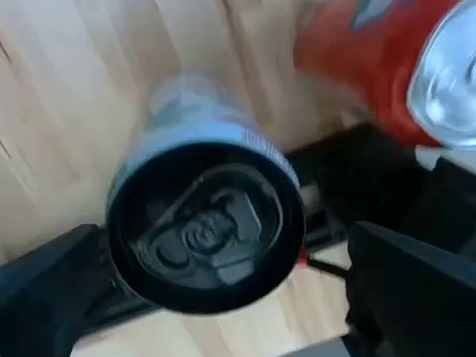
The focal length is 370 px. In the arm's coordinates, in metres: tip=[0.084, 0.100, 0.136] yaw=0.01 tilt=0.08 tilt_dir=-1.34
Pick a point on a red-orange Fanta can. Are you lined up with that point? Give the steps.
Red-orange Fanta can: pixel (444, 47)
Spot straight below the gripper: (233, 243)
Offset right in the image ~ 0.071 m
Offset up in the image ~ 0.051 m
Image right, in the arm's axes = (cos(yaw), sin(yaw)) = (cos(0.01), sin(0.01)) = (1.000, 0.010)
Image up, in the arm's axes = (-sin(yaw), cos(yaw)) = (-0.010, 1.000)
Move = offset right * image right + offset up * image up = 0.071 * (1.000, 0.010) + 0.051 * (-0.010, 1.000) = (0.070, 0.052) m
Goal = tip + move = (0.084, 0.100) + (0.070, 0.052) = (0.154, 0.152) m
Distance to move = sqrt(0.070**2 + 0.052**2) = 0.087 m
Lined up (within 0.02 m)? 0.087 >= 0.02, so no
